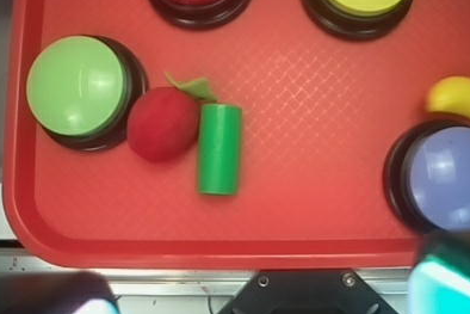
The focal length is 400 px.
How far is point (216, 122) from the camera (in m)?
0.266
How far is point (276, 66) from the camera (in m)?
0.299
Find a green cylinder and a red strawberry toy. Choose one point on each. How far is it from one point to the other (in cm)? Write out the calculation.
Green cylinder: at (218, 148), depth: about 26.6 cm
Red strawberry toy: at (161, 123), depth: about 25.2 cm
Gap across the image: about 3.9 cm
Depth gap = 26.6 - 25.2 = 1.4 cm
Straight-line distance = sqrt(gap across the image^2 + depth gap^2) = sqrt(3.9^2 + 1.4^2) = 4.1 cm
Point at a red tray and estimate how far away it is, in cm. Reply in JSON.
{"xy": [291, 220], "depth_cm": 29.0}
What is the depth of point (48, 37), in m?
0.300
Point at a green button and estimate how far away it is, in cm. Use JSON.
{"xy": [78, 86], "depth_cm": 26.2}
